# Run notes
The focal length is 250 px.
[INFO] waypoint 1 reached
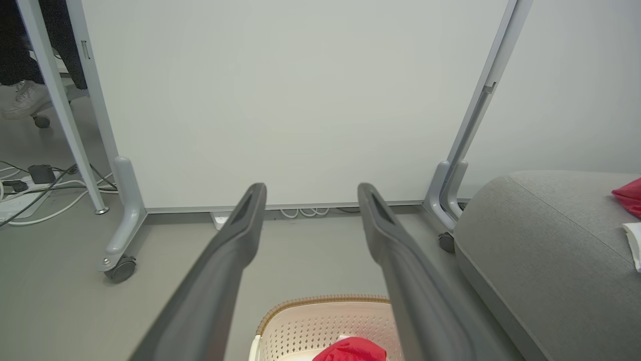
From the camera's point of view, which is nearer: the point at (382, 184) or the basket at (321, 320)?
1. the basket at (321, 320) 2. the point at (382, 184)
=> 1.
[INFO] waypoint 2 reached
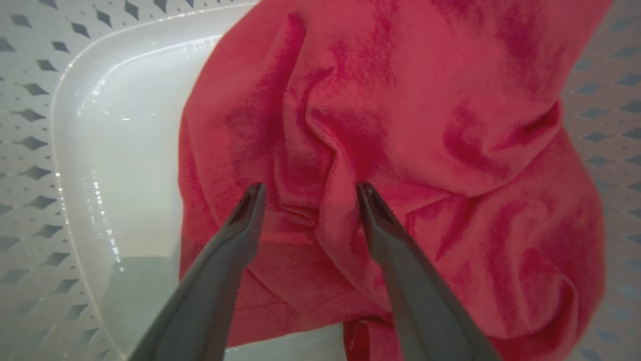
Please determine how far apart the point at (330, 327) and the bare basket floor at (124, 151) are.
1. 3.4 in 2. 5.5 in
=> 2.
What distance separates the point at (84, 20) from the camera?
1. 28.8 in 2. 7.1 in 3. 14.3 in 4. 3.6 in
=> 4.
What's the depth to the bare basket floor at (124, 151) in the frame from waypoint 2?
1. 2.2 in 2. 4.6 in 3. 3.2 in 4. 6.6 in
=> 2.
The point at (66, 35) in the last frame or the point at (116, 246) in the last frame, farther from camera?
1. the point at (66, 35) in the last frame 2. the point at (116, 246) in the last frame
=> 2.
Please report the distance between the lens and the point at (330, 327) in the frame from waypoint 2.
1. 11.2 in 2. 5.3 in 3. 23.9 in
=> 2.
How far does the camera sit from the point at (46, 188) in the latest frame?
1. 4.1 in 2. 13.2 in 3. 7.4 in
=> 1.
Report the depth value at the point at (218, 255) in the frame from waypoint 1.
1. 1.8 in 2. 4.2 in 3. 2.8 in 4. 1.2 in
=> 3.
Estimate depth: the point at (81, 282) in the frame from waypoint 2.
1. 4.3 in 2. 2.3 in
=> 1.
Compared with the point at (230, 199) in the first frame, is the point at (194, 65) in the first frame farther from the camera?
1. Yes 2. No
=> 2.
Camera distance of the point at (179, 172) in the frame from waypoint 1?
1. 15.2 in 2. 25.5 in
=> 2.
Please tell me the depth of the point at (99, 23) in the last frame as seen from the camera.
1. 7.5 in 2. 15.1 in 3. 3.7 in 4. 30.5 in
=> 3.
